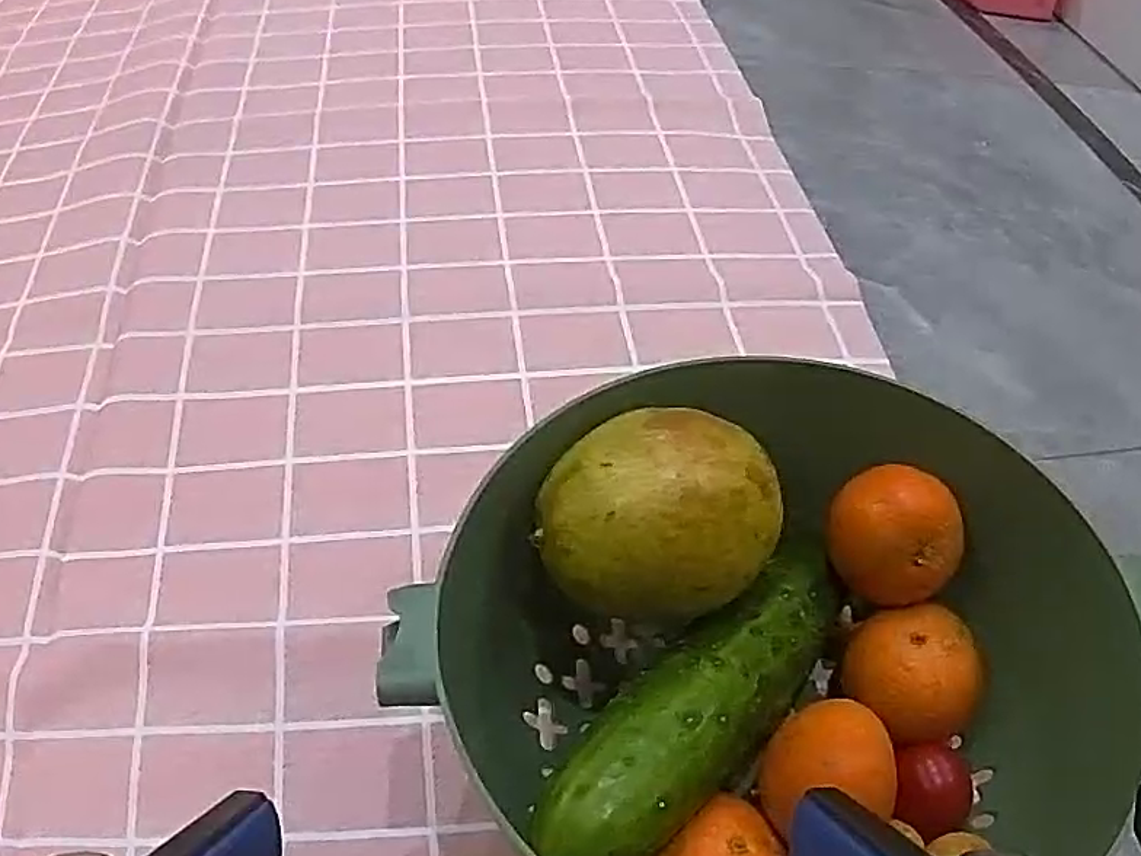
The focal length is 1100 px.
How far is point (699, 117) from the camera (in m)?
0.608
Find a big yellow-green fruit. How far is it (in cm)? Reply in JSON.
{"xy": [658, 511], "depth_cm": 29.9}
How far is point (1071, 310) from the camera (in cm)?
118.8
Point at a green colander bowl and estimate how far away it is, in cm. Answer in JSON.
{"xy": [1095, 571], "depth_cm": 30.1}
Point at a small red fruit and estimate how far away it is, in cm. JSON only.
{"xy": [933, 783], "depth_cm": 32.0}
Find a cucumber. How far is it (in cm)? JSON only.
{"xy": [681, 708], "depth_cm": 29.3}
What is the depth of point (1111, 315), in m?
1.191
